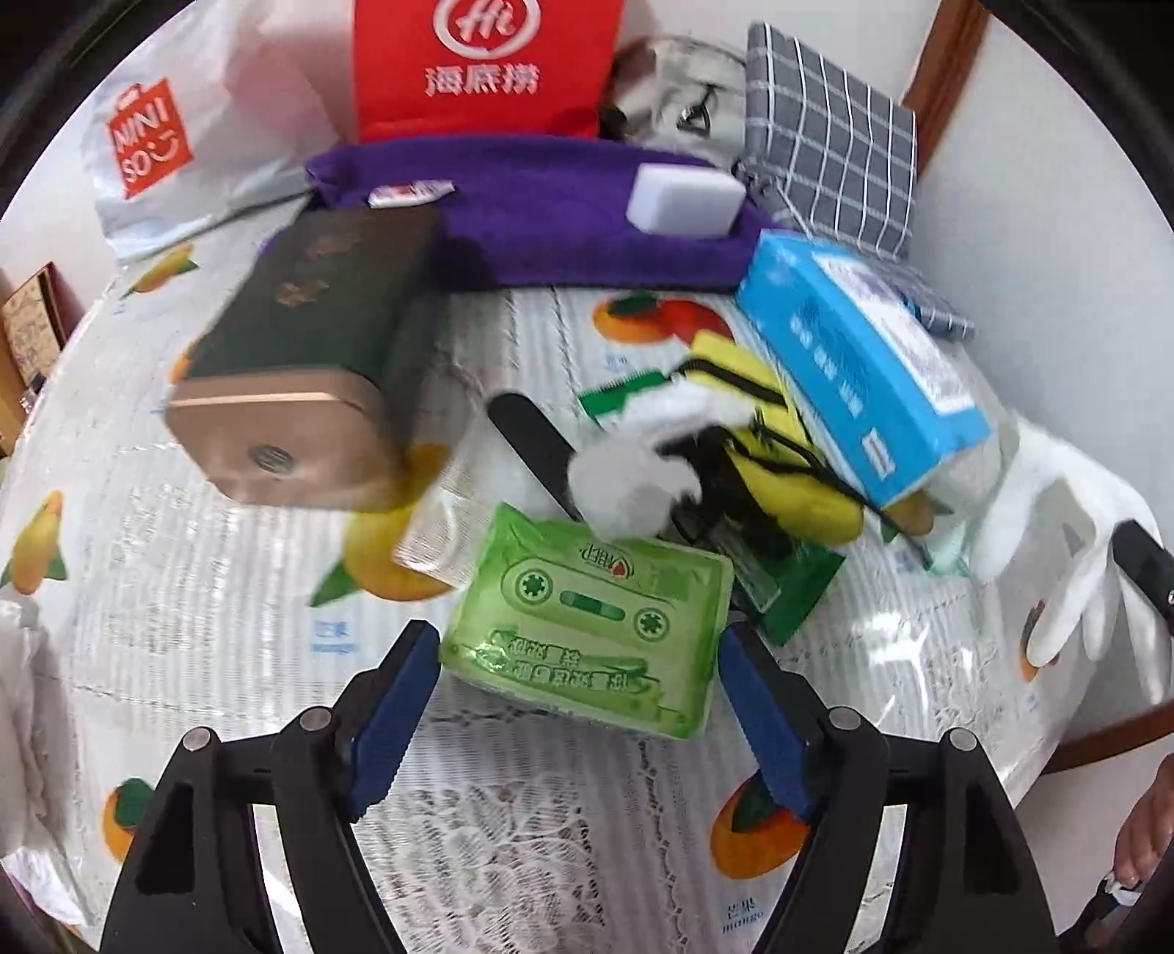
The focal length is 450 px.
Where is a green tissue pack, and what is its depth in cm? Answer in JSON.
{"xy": [595, 632], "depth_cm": 11.4}
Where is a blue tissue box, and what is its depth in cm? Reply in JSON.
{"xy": [859, 368], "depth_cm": 18.0}
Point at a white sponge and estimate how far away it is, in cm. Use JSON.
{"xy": [687, 200], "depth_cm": 24.3}
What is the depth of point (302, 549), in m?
0.142
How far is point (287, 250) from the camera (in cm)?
13.0
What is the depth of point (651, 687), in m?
0.109
